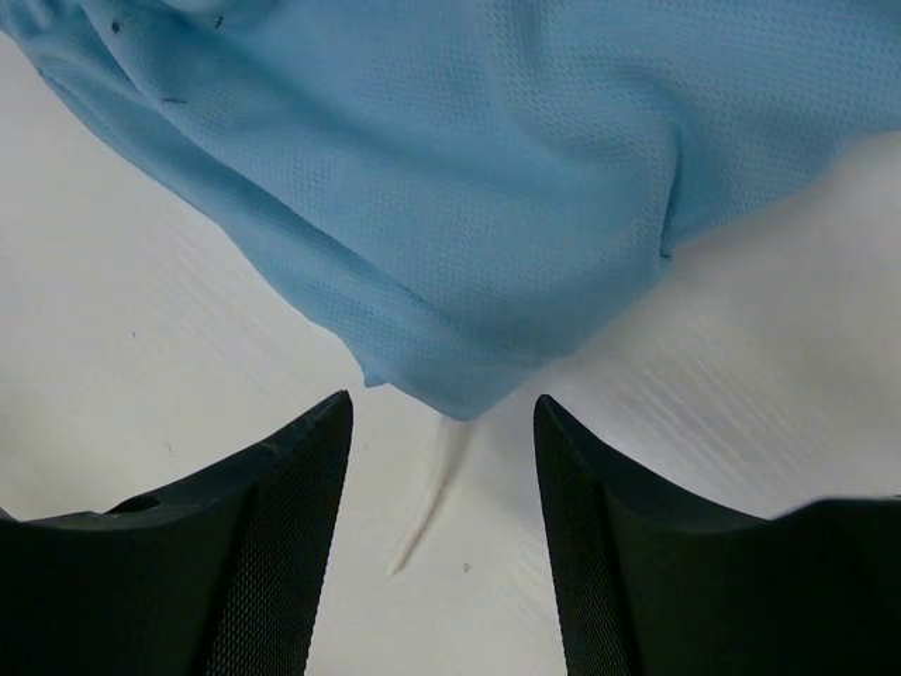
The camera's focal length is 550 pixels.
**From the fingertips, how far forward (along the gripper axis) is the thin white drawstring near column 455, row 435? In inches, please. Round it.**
About 1 in along the axis.

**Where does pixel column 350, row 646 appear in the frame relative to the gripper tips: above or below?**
In the frame, pixel column 350, row 646 is below the gripper tips.

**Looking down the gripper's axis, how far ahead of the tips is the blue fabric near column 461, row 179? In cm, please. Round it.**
Roughly 4 cm ahead of the tips.

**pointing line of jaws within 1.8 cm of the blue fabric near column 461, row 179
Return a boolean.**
False

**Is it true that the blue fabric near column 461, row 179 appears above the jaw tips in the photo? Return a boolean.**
True.

